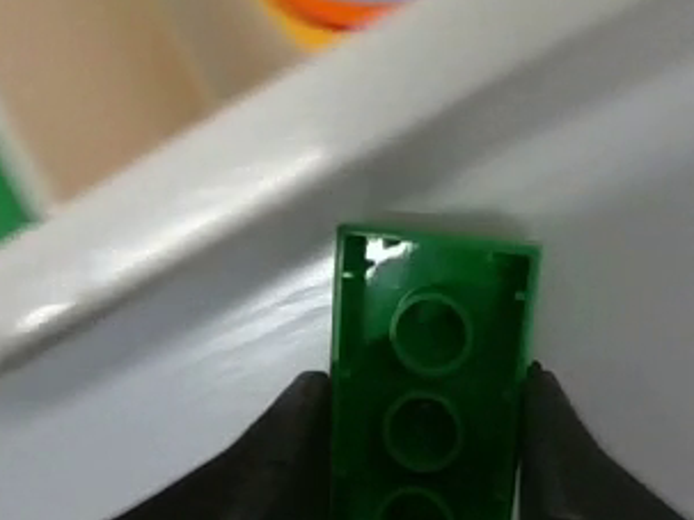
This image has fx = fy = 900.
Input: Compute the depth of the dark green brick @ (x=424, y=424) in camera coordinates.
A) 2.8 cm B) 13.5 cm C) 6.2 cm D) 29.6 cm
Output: B)
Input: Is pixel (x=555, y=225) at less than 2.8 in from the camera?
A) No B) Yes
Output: A)
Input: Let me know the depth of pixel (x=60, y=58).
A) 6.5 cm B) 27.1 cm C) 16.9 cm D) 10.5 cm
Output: D)
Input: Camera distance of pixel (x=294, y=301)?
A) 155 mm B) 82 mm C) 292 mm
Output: A)
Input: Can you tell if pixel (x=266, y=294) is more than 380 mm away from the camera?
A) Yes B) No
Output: B)
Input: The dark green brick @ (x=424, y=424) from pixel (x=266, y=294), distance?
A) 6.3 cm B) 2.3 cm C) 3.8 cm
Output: C)
